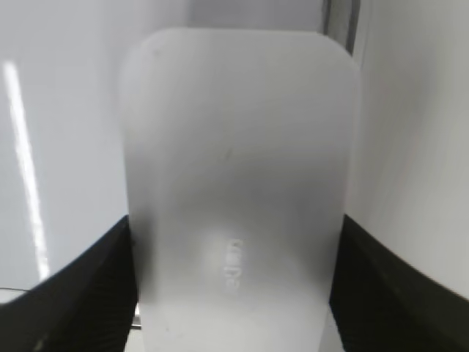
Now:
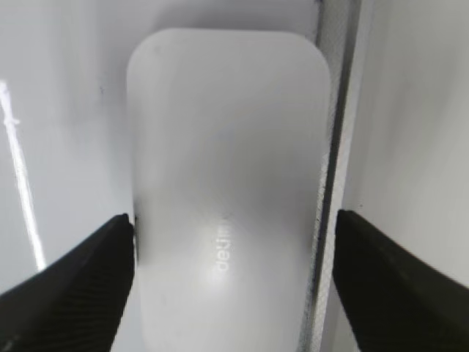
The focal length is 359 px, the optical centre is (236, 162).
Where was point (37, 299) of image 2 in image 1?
on the gripper
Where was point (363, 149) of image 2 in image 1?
out of view
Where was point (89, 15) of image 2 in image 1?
out of view
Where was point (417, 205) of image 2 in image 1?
out of view
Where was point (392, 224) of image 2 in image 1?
out of view
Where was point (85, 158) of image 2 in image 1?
out of view
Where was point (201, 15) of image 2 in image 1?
out of view
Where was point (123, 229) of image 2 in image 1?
on the gripper
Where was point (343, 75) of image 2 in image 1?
out of view
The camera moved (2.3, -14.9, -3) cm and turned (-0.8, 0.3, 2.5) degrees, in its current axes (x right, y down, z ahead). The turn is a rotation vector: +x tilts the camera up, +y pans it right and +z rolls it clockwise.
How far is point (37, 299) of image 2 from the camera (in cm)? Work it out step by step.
Match in image 1: it moves with the camera, so can't triangulate
Depth ≈ 7.2 cm
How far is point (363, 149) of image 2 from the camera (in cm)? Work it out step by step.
Match in image 1: out of view, so can't triangulate
Depth ≈ 15.2 cm
